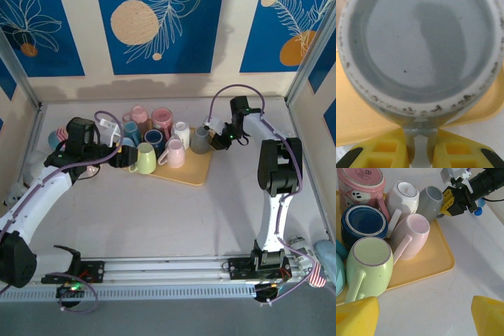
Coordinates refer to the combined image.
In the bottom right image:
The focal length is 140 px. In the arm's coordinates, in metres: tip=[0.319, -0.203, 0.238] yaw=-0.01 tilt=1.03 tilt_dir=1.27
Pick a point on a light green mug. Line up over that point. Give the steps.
Light green mug: pixel (368, 269)
Spot straight below the gripper: (377, 320)
Gap right in the image ≈ -0.038 m
Gap up in the image ≈ 0.061 m
Image right, in the arm's axes = (cos(yaw), sin(yaw)) = (cos(-0.01), sin(-0.01)) = (1.000, -0.010)
Image up, in the arm's axes = (-sin(yaw), cos(yaw)) = (0.010, 1.000)
Move = gap right * image right + gap up * image up = -0.038 * (1.000, -0.010) + 0.061 * (0.010, 1.000) = (-0.037, 0.061) m
Target = tip + move = (0.319, -0.203) + (-0.037, 0.061) = (0.282, -0.142) m
Length of the move = sqrt((-0.037)^2 + 0.061^2) = 0.071 m
Lined up before the move (within 0.02 m)? 0.071 >= 0.02, so no
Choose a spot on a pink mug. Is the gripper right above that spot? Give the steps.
Pink mug: pixel (359, 185)
Spot straight below the gripper: (377, 320)
Gap right in the image ≈ -0.080 m
Gap up in the image ≈ 0.207 m
Image right, in the arm's axes = (cos(yaw), sin(yaw)) = (cos(-0.01), sin(-0.01)) = (1.000, -0.010)
Image up, in the arm's axes = (-sin(yaw), cos(yaw)) = (0.010, 1.000)
Move = gap right * image right + gap up * image up = -0.080 * (1.000, -0.010) + 0.207 * (0.010, 1.000) = (-0.078, 0.208) m
Target = tip + move = (0.319, -0.203) + (-0.078, 0.208) = (0.241, 0.005) m
Length of the move = sqrt((-0.078)^2 + 0.208^2) = 0.222 m
Lined up (within 0.02 m)? 0.222 >= 0.02, so no
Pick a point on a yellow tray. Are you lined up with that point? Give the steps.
Yellow tray: pixel (440, 262)
Spot straight below the gripper: (377, 320)
Gap right in the image ≈ 0.150 m
Gap up in the image ≈ 0.153 m
Image right, in the arm's axes = (cos(yaw), sin(yaw)) = (cos(-0.01), sin(-0.01)) = (1.000, -0.010)
Image up, in the arm's axes = (-sin(yaw), cos(yaw)) = (0.010, 1.000)
Move = gap right * image right + gap up * image up = 0.150 * (1.000, -0.010) + 0.153 * (0.010, 1.000) = (0.152, 0.151) m
Target = tip + move = (0.319, -0.203) + (0.152, 0.151) = (0.471, -0.052) m
Length of the move = sqrt(0.152^2 + 0.151^2) = 0.214 m
Lined up (within 0.02 m)? 0.214 >= 0.02, so no
